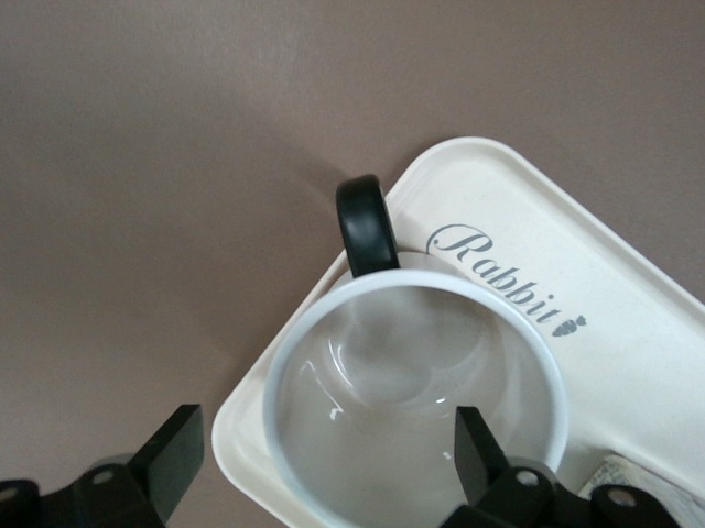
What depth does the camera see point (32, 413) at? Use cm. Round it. roughly 24 cm
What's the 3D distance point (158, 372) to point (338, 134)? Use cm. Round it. roughly 16 cm
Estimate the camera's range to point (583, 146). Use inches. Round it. roughly 8 in
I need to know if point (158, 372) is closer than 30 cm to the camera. yes
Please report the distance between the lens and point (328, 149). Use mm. roughly 209 mm
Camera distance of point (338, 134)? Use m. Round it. roughly 0.21 m
